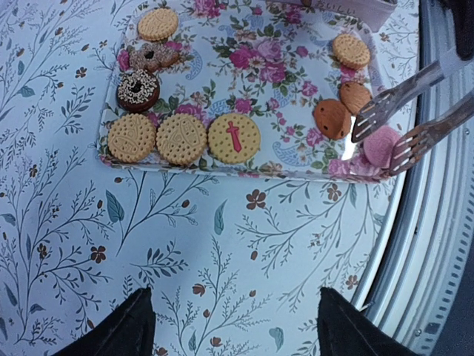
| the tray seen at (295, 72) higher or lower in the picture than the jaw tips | higher |
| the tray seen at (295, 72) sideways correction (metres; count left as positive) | -0.063 |
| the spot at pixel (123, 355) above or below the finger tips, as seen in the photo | below |
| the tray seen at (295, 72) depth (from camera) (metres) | 0.249 |
